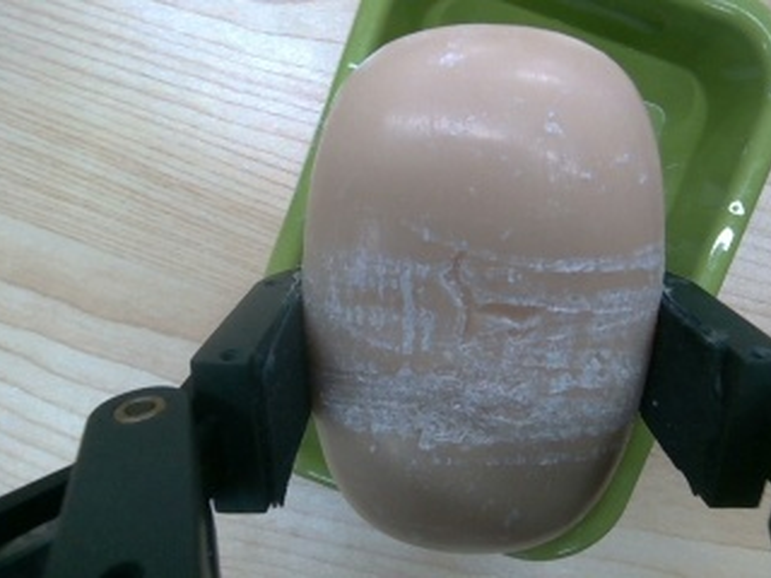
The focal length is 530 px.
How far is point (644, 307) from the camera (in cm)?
7.8
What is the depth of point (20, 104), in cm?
14.9
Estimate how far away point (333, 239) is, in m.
0.074
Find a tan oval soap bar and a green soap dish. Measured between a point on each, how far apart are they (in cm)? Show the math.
Tan oval soap bar: pixel (485, 258), depth ≈ 6.9 cm
Green soap dish: pixel (704, 54), depth ≈ 12.4 cm
Difference across the image ≈ 7.7 cm
Depth difference = 12.4 - 6.9 = 5.5 cm
Straight-line distance = √(difference across the image² + depth difference²) = √(7.7² + 5.5²) = 9.5 cm
